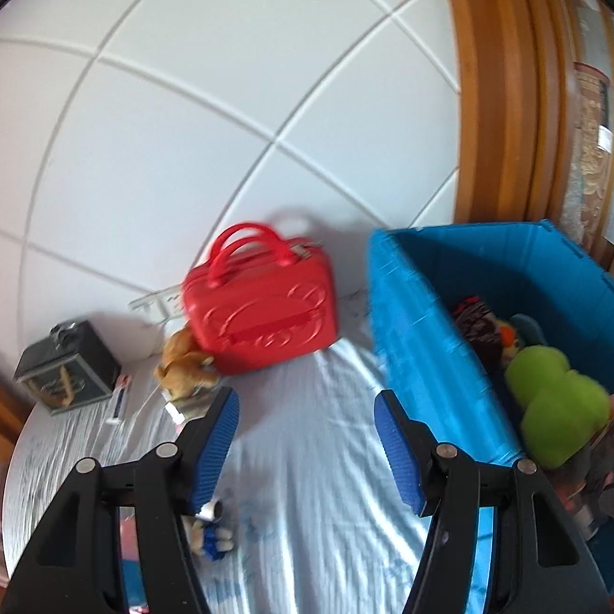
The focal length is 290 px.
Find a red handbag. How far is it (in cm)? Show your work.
Location: (262, 312)
Endpoints: (184, 316), (332, 270)
Apparent span = √((332 − 184)² + (316 − 270)²) = 155 px
Real span ≈ 28.5 cm
Depth = focal length × real span / apparent span = 290 × 28.5 / 155 = 53.3 cm
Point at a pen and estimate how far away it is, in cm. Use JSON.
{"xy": [121, 402], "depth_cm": 58.1}
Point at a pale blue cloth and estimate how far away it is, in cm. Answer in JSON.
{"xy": [305, 496], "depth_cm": 42.5}
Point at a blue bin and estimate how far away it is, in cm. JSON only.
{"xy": [423, 331], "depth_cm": 28.8}
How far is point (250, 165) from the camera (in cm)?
50.8
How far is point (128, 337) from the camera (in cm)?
65.6
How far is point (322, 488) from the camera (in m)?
0.43
